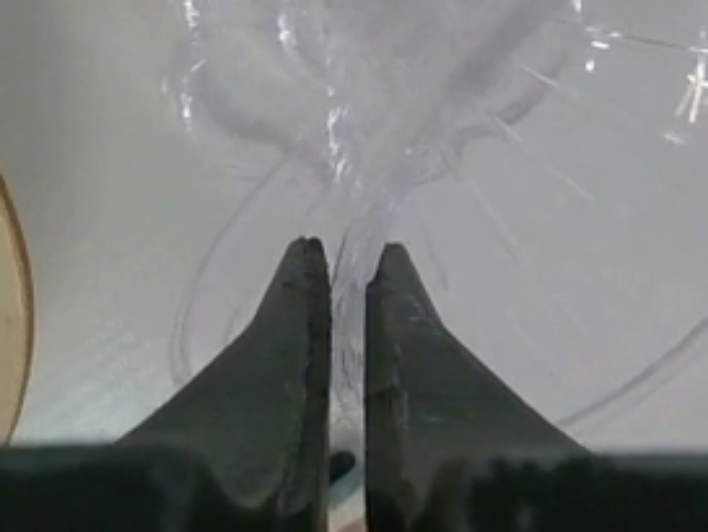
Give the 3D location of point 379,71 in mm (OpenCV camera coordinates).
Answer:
(6, -42, 214)

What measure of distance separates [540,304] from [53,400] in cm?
12.6

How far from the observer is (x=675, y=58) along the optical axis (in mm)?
258

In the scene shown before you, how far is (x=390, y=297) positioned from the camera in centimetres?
11.8

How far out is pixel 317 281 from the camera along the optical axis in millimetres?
127

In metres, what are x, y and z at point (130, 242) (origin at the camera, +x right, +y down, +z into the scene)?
(-0.047, -0.005, 0.214)

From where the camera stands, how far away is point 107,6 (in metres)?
0.186

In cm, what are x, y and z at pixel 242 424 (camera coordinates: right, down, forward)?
(-0.9, 1.3, 8.4)

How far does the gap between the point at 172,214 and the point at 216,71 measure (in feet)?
0.108

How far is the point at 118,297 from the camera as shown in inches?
8.62

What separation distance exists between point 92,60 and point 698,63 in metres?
0.159

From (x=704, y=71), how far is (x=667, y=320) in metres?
0.077

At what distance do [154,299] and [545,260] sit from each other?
0.104 meters

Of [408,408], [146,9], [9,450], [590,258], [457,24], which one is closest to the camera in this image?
[9,450]

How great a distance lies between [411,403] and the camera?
0.088 m

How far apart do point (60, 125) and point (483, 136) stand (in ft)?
0.326

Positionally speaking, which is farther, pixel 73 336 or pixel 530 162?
pixel 530 162

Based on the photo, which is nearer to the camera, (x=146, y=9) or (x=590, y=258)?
(x=146, y=9)

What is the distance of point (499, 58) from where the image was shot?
23.0cm

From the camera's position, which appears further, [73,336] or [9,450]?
[73,336]

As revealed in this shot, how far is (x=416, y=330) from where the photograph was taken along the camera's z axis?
0.107 m

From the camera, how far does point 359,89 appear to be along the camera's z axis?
8.41 inches

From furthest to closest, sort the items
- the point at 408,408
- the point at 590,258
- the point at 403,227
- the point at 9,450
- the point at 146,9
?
the point at 590,258
the point at 403,227
the point at 146,9
the point at 408,408
the point at 9,450
